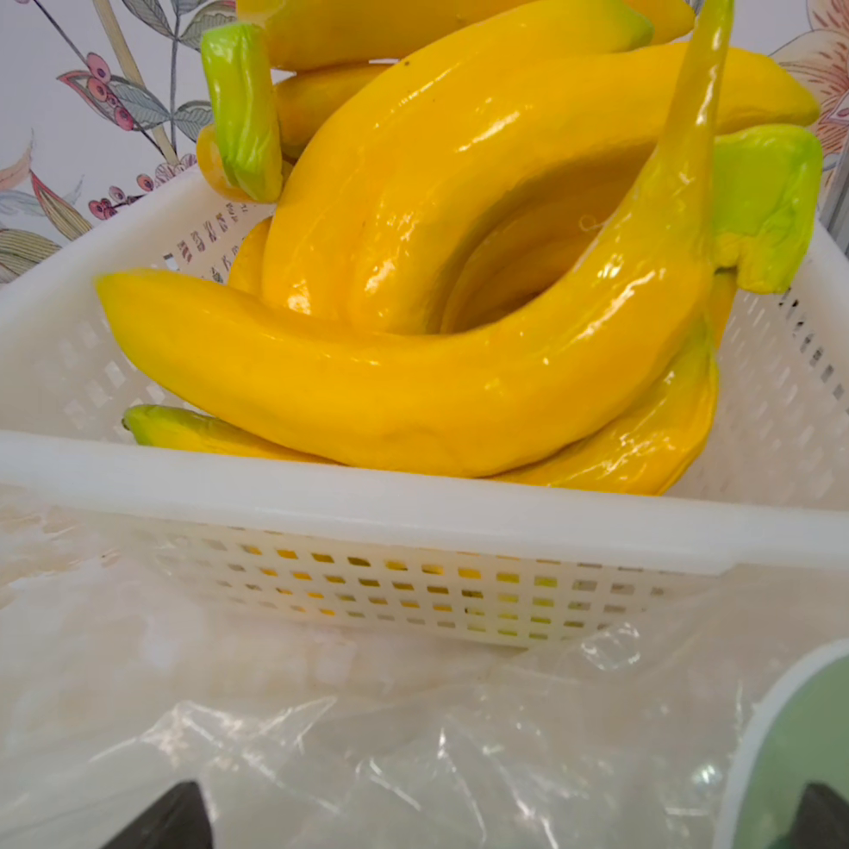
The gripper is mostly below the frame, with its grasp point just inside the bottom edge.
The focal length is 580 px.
| the basket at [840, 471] forward separation from the jaw tips along the gripper's axis (centimetres) | 9 |
| fingertip distance (the yellow banana at [472, 403]) (centimetres) | 9 |
| lateral correction for the basket | right |
| the basket up/down from approach axis (gripper frame) (centimetres) | up by 2 |
